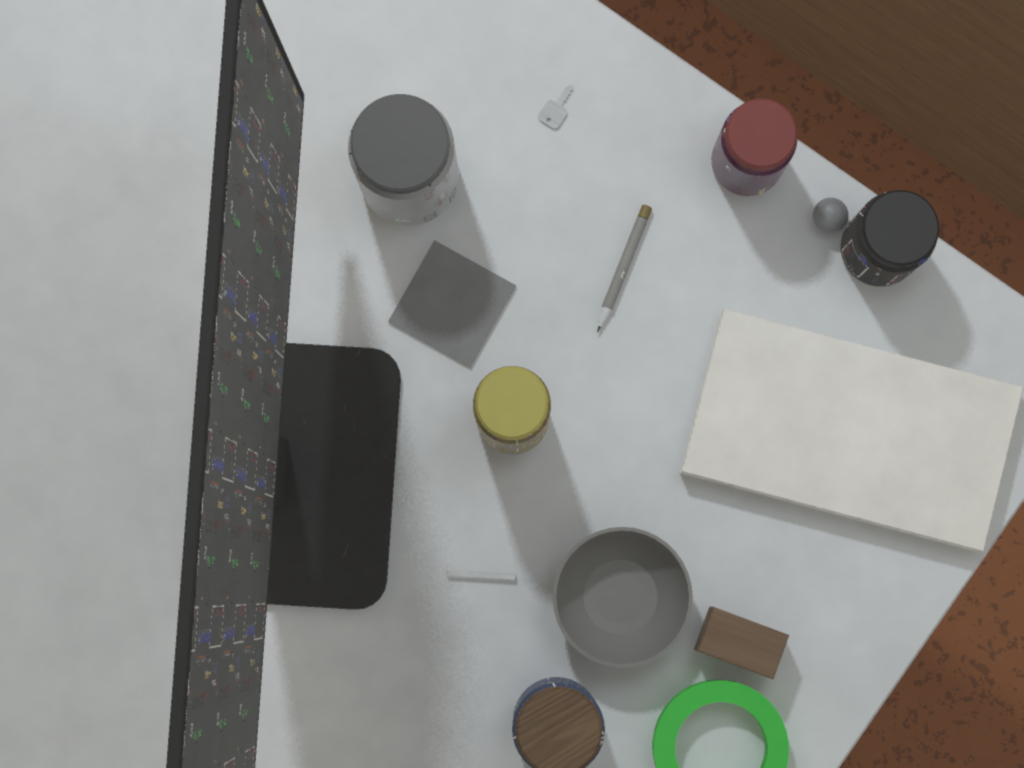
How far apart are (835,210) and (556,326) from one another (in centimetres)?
25.3

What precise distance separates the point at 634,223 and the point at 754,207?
104mm

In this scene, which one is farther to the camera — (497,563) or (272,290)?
(497,563)

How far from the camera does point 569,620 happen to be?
5.539 feet

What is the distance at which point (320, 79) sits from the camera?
175.7 centimetres

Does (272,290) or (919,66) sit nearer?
(272,290)

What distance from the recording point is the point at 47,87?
5.766ft

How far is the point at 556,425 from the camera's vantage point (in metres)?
1.726

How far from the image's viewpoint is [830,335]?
173.2cm

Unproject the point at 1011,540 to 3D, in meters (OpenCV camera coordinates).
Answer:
(0.599, 0.188, 2.453)

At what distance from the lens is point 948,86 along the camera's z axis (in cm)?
224.6

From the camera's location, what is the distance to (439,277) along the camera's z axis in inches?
68.31

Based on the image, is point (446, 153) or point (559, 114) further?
point (559, 114)

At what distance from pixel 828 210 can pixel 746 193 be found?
7.0cm

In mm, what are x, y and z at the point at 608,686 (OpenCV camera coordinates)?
(80, 252, 1704)

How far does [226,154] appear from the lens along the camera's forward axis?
4.057 feet

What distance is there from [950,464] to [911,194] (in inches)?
9.06
